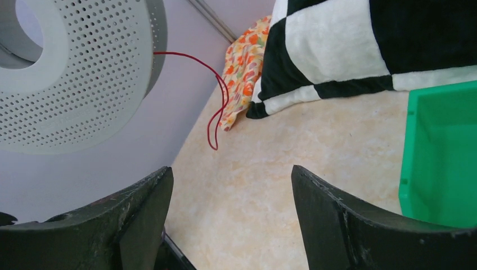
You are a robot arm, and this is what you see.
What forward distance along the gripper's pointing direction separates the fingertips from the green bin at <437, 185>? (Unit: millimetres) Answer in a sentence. To be level with the green bin at <437, 185>, the gripper must still advance 67 mm.
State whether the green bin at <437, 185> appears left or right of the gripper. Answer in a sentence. Horizontally, the green bin at <437, 185> is offset from the gripper to the right.
